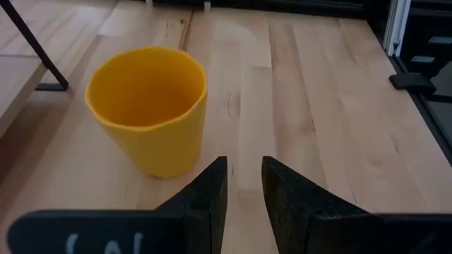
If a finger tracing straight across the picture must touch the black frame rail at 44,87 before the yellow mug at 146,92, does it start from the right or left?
Left.

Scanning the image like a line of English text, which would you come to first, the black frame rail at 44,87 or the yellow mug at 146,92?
The black frame rail.

